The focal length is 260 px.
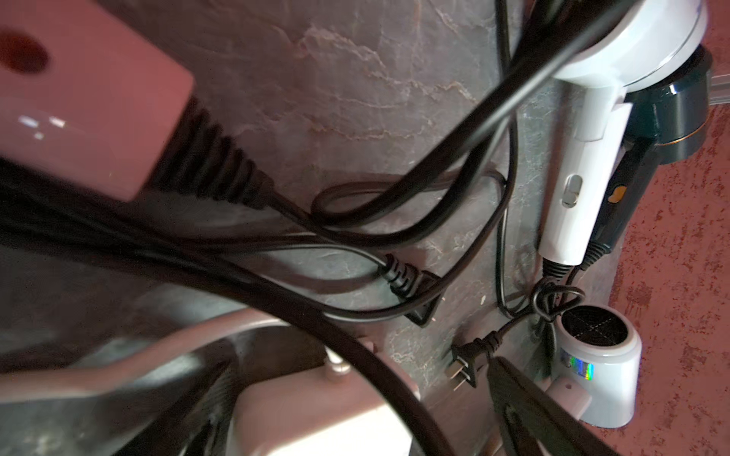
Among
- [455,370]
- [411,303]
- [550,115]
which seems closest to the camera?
[411,303]

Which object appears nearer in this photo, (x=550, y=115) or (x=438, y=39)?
(x=438, y=39)

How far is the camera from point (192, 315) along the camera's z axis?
0.286 ft

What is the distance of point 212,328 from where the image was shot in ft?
0.29

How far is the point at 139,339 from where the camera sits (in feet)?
0.26

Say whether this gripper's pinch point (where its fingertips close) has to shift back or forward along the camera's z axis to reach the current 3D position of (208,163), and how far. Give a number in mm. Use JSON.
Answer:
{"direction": "back", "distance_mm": 31}

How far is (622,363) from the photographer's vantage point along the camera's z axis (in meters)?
0.24

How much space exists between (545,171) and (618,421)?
25.6 cm

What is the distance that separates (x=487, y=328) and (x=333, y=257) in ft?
0.55

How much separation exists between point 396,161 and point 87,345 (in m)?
0.13

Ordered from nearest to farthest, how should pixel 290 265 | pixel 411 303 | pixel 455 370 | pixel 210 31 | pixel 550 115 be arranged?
1. pixel 210 31
2. pixel 290 265
3. pixel 411 303
4. pixel 455 370
5. pixel 550 115

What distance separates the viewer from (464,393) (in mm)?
210

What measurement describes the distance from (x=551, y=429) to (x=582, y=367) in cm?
27.6

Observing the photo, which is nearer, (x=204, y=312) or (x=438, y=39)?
(x=204, y=312)

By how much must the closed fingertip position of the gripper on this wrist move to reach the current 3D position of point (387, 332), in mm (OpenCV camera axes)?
(14, 6, 51)

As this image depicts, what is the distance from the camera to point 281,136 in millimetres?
94

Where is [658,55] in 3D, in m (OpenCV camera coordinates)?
(0.184, -0.099, 0.159)

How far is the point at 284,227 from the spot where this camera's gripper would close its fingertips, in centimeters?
5.9

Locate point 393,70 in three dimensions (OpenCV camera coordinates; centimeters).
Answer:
(1.4, -6.7, 11.7)

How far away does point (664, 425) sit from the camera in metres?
0.45

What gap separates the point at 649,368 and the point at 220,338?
72.2 cm

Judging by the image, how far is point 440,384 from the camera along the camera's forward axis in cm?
18.7

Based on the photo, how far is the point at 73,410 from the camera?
7.4cm

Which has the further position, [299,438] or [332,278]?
[332,278]

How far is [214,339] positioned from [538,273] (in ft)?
0.94

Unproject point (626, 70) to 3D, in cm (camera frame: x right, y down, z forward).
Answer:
(16.9, -9.4, 16.4)

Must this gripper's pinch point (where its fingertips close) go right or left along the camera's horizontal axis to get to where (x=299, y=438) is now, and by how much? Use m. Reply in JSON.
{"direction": "left", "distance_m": 0.021}
